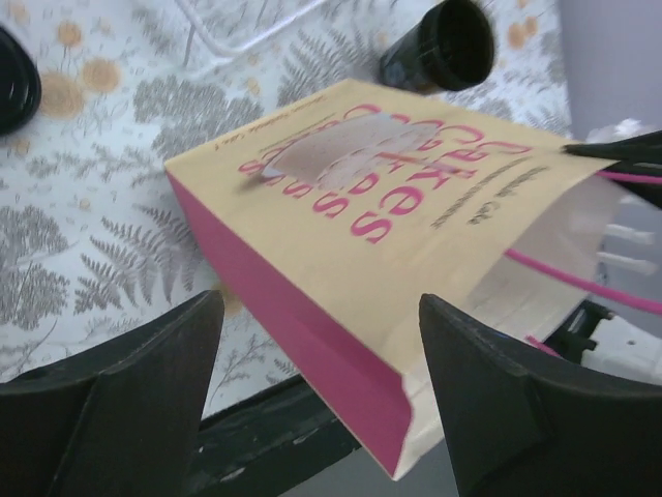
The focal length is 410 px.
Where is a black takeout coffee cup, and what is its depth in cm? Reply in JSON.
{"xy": [421, 54], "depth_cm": 40.7}
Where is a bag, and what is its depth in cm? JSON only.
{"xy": [396, 196], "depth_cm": 23.0}
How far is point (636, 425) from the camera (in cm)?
4.7
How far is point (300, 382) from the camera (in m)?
0.477
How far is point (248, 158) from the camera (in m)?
0.320
